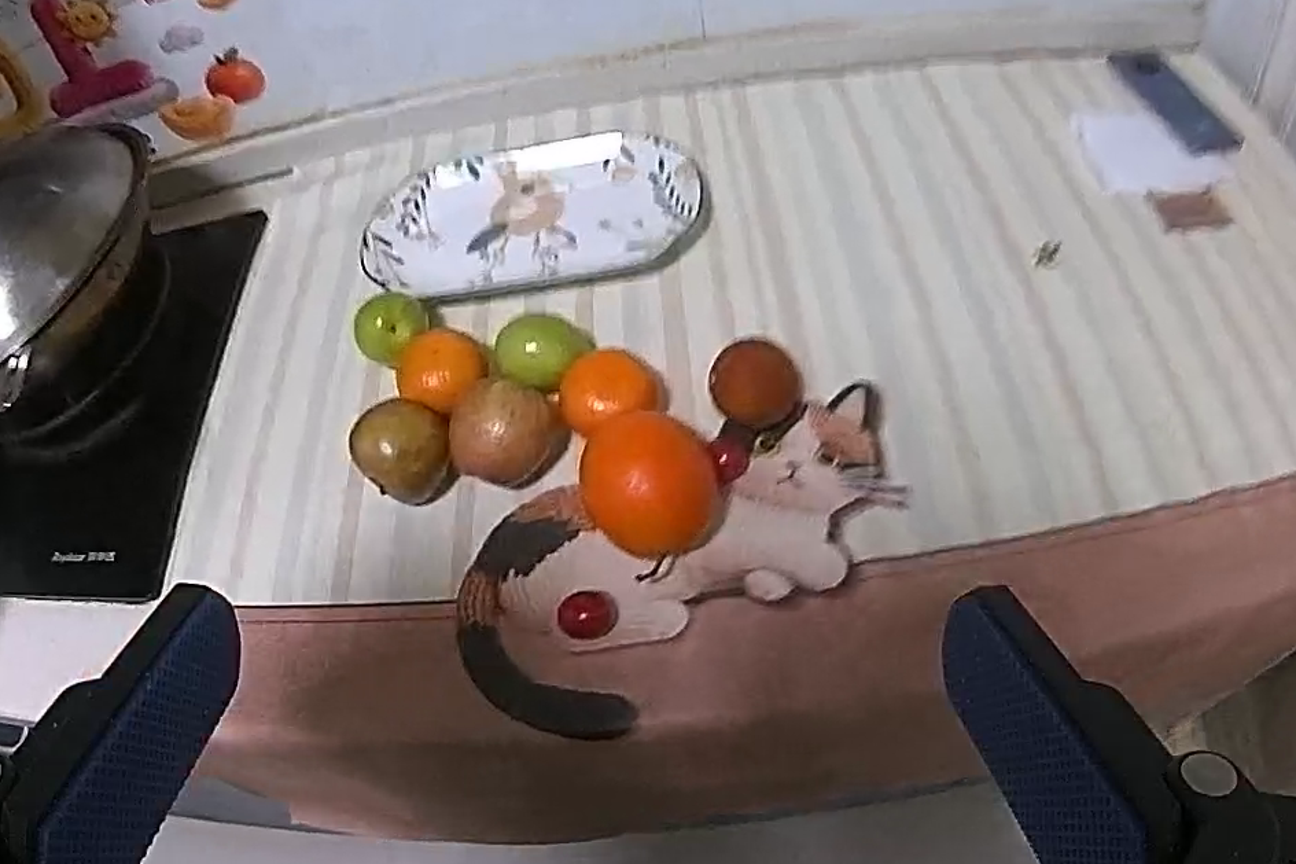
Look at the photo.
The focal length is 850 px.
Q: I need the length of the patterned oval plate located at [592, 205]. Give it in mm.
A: approx. 281 millimeters
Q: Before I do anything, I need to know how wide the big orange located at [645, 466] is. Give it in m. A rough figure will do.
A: approx. 0.08 meters
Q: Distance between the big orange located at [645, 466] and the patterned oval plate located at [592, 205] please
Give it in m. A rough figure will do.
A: approx. 0.29 meters
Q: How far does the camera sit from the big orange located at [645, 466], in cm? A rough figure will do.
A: approx. 45 centimeters
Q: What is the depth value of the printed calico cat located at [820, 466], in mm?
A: approx. 504 millimeters
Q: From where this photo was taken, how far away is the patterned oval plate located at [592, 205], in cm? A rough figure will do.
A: approx. 68 centimeters
